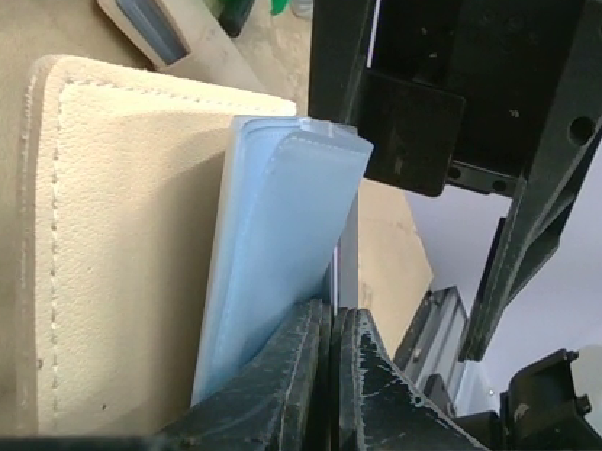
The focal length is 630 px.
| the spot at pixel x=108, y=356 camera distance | 4.2 inches. |
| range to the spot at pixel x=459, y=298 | 30.7 inches. |
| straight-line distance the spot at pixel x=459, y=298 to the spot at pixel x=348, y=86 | 24.0 inches. |
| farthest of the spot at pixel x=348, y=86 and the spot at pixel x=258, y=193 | The spot at pixel x=348, y=86. |
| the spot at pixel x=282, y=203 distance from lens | 4.4 inches. |
